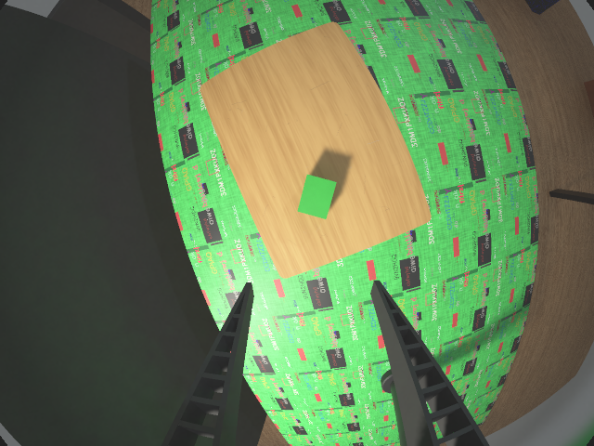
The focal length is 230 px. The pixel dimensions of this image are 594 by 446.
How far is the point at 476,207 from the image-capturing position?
0.321 m

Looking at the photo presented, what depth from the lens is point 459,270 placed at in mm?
346

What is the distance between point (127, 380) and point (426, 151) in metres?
0.790

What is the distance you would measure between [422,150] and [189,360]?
824 mm

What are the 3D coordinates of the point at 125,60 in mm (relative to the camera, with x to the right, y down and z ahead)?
(-598, -566, 486)

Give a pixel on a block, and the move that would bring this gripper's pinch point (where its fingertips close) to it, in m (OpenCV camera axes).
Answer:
(316, 196), offset (0.019, -0.077, 0.192)

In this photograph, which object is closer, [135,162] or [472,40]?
[472,40]

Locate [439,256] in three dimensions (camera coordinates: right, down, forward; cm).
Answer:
(25.5, 6.1, 34.8)

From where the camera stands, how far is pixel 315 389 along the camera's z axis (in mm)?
447

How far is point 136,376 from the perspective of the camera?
37.2 centimetres

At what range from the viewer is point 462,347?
374 millimetres

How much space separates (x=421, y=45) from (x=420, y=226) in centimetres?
33.4

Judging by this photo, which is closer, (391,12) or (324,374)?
(391,12)

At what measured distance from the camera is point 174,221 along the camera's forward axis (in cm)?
70.9

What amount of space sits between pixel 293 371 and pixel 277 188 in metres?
0.401

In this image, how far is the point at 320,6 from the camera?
0.944 ft

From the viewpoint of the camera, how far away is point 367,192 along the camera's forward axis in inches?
13.68

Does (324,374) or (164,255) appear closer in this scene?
(324,374)
